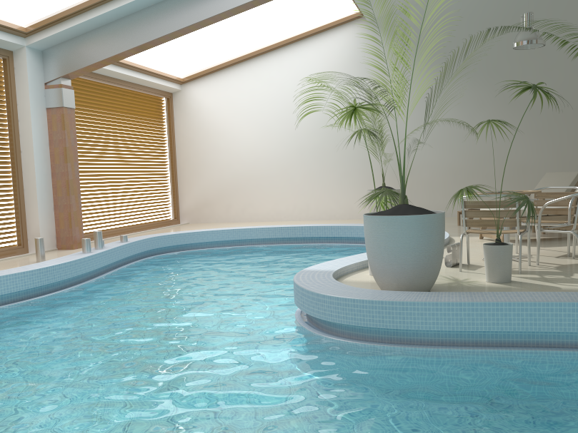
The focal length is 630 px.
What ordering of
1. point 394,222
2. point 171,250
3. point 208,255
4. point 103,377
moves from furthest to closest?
point 171,250
point 208,255
point 394,222
point 103,377

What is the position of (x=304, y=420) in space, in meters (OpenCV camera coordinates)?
(0.08, 1.04, 3.20)

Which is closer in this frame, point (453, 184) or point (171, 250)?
point (171, 250)

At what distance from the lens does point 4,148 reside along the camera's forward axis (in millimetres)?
9536

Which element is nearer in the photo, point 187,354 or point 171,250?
point 187,354

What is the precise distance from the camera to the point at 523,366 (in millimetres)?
3908

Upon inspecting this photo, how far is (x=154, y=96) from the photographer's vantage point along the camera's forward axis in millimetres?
14292

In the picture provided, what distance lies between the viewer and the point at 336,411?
3294mm

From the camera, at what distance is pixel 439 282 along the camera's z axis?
5512mm

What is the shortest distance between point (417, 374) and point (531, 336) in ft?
3.32

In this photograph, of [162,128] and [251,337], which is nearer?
[251,337]

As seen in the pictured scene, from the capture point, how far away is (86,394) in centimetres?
375

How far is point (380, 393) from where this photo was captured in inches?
140

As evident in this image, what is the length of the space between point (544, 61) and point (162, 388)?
440 inches

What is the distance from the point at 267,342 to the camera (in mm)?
4751

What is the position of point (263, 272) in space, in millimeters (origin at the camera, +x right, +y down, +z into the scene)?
(-329, 736, 8344)

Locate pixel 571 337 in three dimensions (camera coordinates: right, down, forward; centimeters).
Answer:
(191, 82, 426)

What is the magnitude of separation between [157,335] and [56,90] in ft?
19.5

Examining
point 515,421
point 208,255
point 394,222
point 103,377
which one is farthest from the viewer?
point 208,255

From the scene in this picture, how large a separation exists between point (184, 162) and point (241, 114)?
175 centimetres

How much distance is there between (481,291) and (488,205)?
47.9 inches

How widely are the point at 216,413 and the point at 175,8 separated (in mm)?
7122

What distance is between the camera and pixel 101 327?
218 inches
